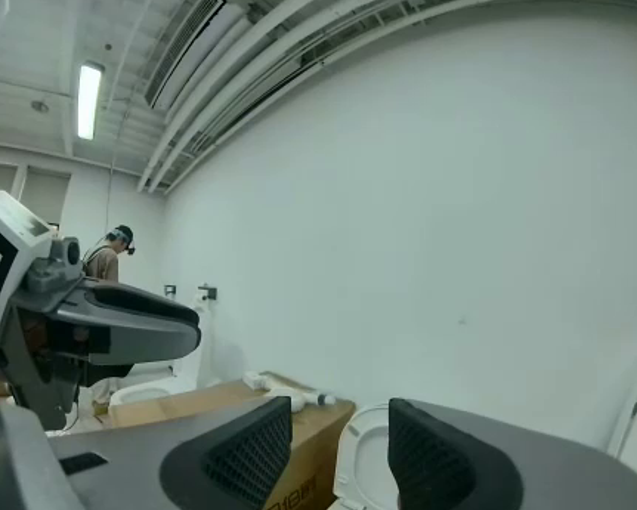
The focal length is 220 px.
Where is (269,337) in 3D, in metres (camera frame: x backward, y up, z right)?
(-1.193, -0.459, -0.282)

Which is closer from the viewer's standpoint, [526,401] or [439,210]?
[526,401]

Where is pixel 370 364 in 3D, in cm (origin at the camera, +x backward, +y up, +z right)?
(-79.6, -42.9, 20.2)

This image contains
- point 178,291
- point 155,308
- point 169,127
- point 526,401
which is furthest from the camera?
point 178,291

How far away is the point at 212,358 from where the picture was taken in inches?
63.25

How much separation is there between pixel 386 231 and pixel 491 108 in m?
0.668

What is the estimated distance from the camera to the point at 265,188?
1.463 metres

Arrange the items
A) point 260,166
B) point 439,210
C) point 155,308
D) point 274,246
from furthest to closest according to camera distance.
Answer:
point 260,166 → point 274,246 → point 439,210 → point 155,308

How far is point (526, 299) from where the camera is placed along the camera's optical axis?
20.24 inches

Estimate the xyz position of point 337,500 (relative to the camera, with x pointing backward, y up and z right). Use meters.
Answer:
(-0.473, -0.801, 0.044)

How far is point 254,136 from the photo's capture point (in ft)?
5.662

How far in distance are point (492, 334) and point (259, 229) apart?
4.345 ft

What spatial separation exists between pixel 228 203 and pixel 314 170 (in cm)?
89.3

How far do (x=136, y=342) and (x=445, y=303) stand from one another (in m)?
0.790

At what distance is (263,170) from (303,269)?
2.713ft

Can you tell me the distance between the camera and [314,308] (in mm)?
1028

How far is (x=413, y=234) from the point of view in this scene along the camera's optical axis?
800 mm

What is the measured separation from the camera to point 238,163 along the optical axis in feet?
5.907

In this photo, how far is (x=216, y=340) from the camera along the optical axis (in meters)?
1.587

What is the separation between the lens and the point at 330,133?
1189 mm

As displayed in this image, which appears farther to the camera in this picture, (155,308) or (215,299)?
(215,299)

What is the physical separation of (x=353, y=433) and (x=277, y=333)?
70.6 centimetres

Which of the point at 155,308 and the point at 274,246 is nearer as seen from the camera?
the point at 155,308
